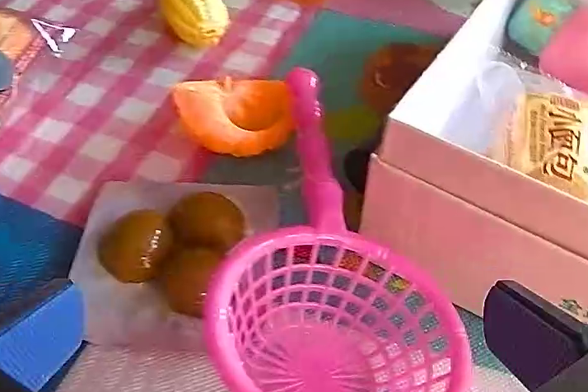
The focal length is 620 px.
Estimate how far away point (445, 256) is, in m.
0.205
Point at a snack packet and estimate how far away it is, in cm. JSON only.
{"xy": [560, 145], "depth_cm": 21.5}
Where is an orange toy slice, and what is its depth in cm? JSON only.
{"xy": [236, 115], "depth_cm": 26.5}
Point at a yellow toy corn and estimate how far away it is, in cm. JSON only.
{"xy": [194, 4], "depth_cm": 32.0}
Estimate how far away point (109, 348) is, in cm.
19.9
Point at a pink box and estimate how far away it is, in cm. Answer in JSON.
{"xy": [560, 243], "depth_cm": 17.3}
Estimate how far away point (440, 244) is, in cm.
20.3
